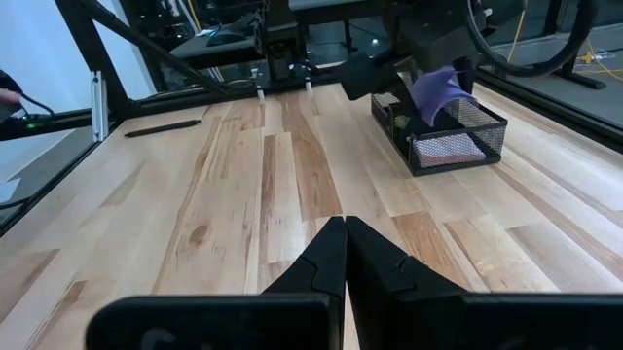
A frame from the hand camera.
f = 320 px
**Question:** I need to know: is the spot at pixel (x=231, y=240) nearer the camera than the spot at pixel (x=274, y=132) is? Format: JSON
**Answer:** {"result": true}

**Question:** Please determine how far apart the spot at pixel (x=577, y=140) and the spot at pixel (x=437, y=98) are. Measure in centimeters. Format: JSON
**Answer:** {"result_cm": 18.5}

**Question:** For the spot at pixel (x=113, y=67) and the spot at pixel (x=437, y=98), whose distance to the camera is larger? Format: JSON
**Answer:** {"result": "spot at pixel (x=113, y=67)"}

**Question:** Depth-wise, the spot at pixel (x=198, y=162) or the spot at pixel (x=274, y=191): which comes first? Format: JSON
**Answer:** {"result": "spot at pixel (x=274, y=191)"}

